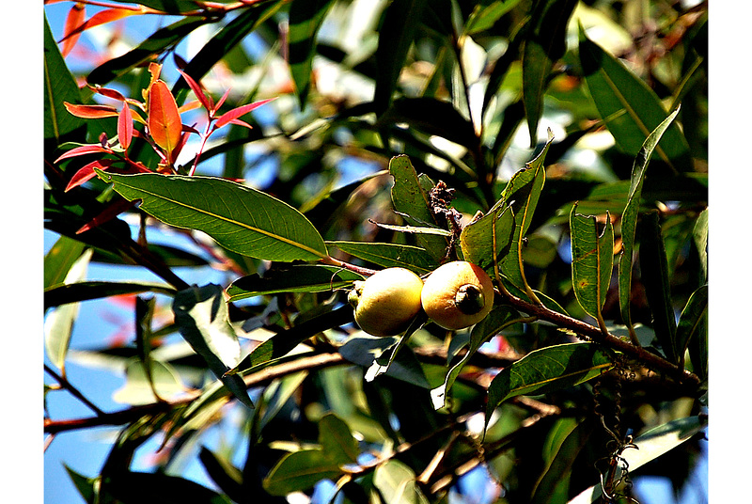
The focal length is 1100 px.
Which is closest to the camera between the yellow fruit at (x=386, y=301) and the cluster of red leaves at (x=153, y=133)?
a) the cluster of red leaves
b) the yellow fruit

b

Before I go further, how long is the sunlit leaf at (x=225, y=214)?
a) 2.9 in
b) 5.2 in

b

How broad is the yellow fruit at (x=386, y=301)?
a) 1.6 in
b) 2.5 in

a

What distance is there between the branch at (x=606, y=340) and the cluster of red leaves at (x=153, y=133)?
a) 22.3 in
b) 11.8 in

b

The sunlit leaf at (x=225, y=214): how wide?
a) 0.3 in
b) 0.5 in
c) 0.8 in
d) 1.3 in

d

